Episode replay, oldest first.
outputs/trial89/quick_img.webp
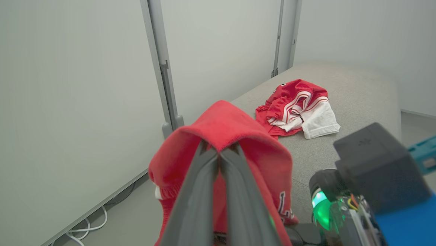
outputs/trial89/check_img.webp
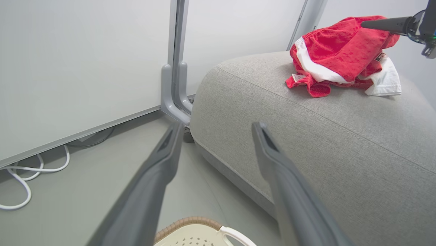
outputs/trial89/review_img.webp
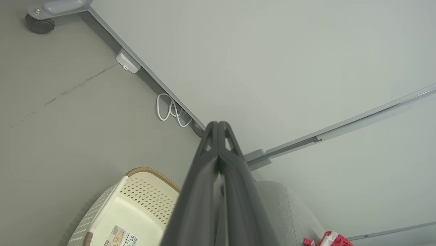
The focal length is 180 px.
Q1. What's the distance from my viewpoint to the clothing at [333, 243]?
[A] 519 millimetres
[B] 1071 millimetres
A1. A

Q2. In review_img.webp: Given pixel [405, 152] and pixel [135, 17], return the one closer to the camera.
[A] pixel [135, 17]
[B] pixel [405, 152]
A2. A

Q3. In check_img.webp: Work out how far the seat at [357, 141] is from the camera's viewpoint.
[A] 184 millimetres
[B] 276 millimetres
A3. B

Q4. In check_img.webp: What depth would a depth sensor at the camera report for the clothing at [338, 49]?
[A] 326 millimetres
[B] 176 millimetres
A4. A

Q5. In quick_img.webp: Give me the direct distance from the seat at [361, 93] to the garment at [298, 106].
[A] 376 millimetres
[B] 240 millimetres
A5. A

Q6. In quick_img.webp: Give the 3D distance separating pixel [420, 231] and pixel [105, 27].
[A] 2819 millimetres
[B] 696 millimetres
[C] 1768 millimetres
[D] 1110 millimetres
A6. B

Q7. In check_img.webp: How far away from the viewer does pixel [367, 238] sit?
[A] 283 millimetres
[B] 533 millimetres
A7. A

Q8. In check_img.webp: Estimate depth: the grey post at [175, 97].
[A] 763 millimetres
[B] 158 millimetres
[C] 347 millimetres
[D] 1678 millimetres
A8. A

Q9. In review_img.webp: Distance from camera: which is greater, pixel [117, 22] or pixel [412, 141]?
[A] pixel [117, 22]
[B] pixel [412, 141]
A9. B

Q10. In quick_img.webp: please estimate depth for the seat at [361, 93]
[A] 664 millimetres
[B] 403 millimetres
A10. A

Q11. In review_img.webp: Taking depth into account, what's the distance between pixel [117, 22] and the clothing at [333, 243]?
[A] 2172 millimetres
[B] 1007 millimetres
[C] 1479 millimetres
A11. B

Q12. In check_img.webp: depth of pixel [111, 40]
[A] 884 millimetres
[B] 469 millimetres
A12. B

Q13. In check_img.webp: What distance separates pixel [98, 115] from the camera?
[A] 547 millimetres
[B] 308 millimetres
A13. A

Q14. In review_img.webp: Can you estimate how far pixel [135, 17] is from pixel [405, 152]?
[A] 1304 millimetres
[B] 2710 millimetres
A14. A

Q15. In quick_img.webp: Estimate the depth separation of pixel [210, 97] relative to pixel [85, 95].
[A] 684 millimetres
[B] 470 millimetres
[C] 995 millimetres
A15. B

